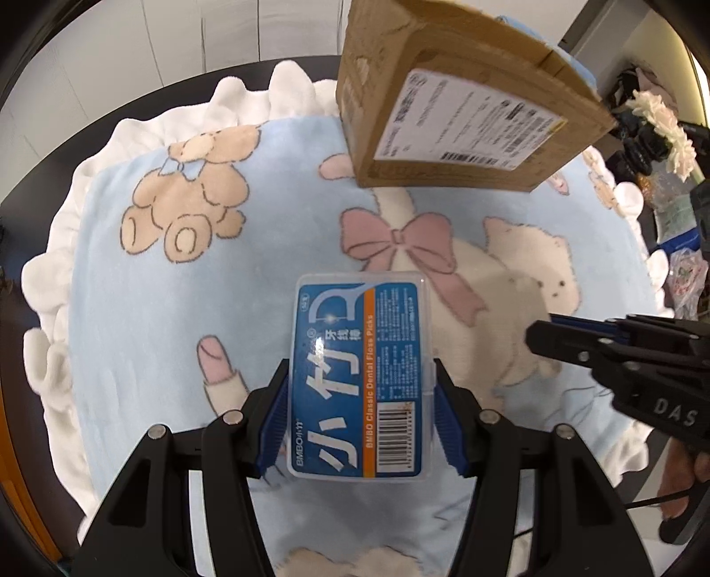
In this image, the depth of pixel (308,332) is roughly 10.8 centimeters.
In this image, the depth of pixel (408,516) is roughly 13.1 centimeters.
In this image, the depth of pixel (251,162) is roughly 17.8 centimeters.
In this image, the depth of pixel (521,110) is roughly 11.2 centimeters.
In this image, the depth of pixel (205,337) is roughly 14.2 centimeters.
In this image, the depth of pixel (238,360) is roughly 14.2 centimeters.
